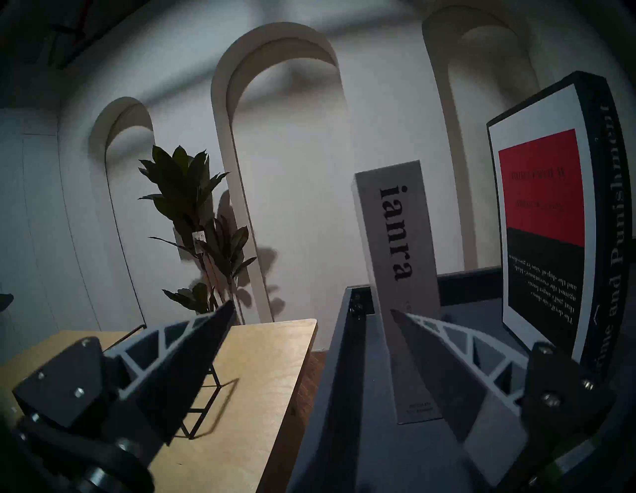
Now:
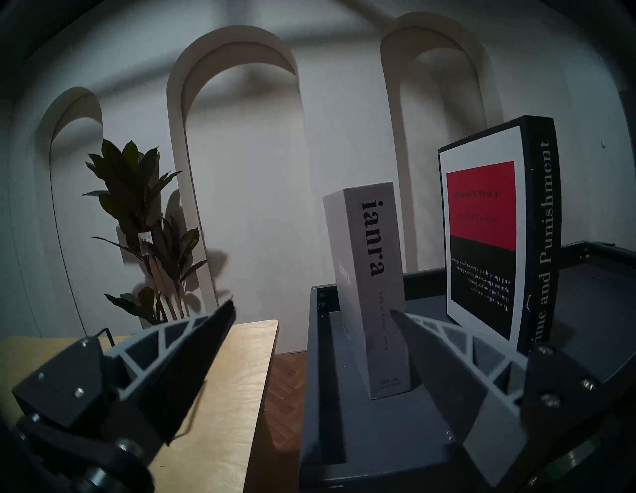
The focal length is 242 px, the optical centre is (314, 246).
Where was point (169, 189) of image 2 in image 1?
[219, 190]
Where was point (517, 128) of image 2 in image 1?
[571, 88]
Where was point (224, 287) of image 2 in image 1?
[274, 283]
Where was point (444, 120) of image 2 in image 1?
[499, 101]
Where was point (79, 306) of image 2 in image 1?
[140, 300]
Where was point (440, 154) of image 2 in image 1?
[490, 129]
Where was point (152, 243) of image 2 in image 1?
[205, 242]
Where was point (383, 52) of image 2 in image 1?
[426, 34]
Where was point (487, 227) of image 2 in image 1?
[550, 216]
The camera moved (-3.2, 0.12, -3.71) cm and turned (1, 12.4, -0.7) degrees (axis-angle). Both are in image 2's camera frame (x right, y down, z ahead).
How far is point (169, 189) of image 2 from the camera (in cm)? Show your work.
Match in image 1: (219, 190)
Lens distortion: too large to triangulate
Depth by eye ~ 136.1 cm
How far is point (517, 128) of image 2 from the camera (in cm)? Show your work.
Match in image 1: (571, 88)
Lens distortion: too large to triangulate
Depth by eye ~ 18.7 cm
